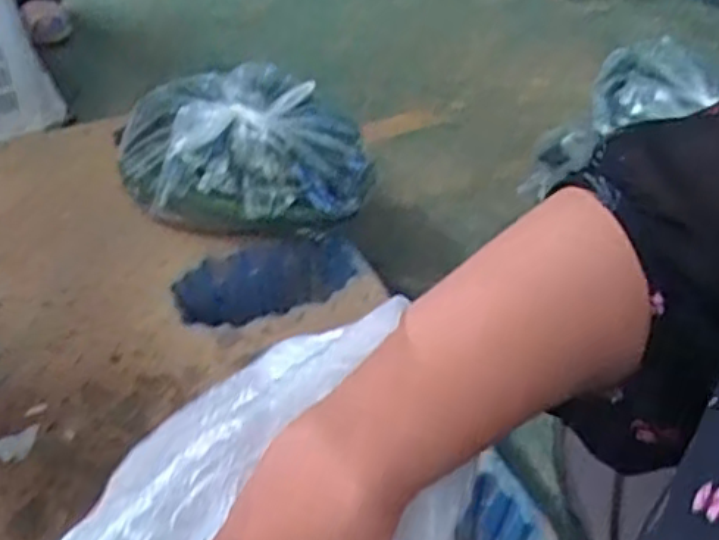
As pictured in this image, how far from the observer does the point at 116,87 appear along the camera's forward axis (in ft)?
5.758

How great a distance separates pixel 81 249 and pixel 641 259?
0.927 metres

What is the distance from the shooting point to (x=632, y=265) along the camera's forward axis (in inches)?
11.38

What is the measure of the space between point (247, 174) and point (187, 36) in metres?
0.694

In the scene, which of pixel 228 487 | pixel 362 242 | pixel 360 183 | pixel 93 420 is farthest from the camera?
pixel 362 242

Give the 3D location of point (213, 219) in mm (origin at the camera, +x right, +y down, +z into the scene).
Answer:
(-187, -64, 1063)

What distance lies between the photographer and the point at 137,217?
1.167 meters

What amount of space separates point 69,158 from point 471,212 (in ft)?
2.236

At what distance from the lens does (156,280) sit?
107.3 centimetres

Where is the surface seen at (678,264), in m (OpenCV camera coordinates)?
(0.111, -0.002, 0.291)

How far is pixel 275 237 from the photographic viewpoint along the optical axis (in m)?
1.084

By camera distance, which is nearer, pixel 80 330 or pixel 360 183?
pixel 80 330

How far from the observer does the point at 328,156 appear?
1.074 meters

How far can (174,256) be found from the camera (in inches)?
43.00

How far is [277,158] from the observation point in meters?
1.028

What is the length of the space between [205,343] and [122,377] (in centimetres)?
10.1

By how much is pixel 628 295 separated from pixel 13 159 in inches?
47.69

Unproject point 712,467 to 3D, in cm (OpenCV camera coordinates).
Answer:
(9.3, 5.2, 22.2)

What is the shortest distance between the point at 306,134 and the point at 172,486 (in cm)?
87.5

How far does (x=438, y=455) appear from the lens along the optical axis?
296 mm

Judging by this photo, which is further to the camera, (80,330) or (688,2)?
(688,2)

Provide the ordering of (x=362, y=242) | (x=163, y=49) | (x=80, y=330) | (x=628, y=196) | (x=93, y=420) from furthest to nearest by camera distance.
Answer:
(x=163, y=49)
(x=362, y=242)
(x=80, y=330)
(x=93, y=420)
(x=628, y=196)

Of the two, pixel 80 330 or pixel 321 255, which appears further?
pixel 321 255
